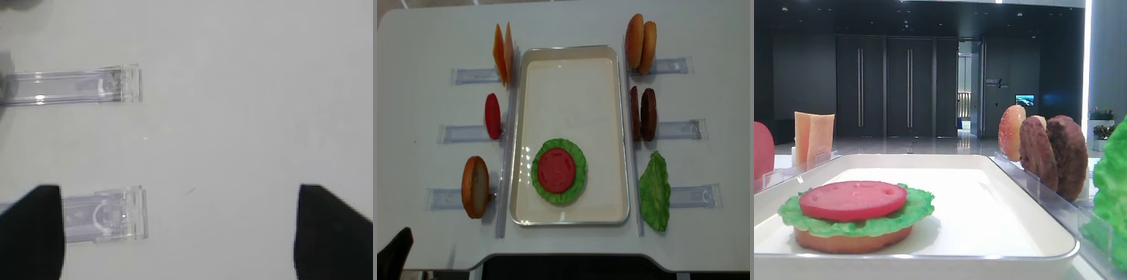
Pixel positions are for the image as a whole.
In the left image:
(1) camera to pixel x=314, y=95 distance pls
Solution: 41.1 centimetres
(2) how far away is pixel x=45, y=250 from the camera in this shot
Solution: 10.7 centimetres
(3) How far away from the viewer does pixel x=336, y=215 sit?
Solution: 10.0 centimetres
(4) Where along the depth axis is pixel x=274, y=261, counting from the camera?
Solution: 32.8 centimetres
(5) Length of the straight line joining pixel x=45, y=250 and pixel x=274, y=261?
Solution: 24.7 centimetres
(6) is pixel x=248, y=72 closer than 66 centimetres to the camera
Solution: yes
